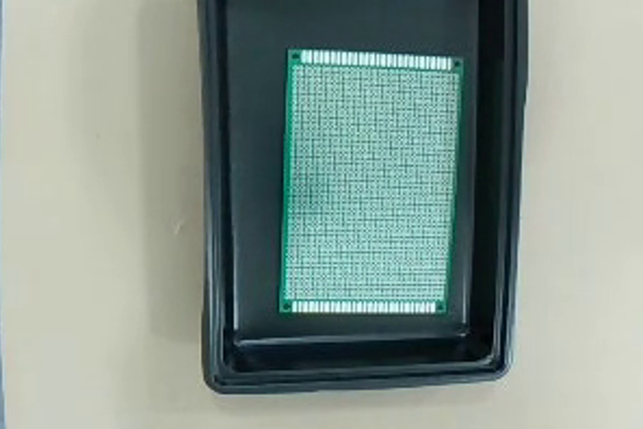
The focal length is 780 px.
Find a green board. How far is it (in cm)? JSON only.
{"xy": [371, 148], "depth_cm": 34.5}
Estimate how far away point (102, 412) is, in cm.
37.0
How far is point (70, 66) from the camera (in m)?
0.33
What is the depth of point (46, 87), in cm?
33.5
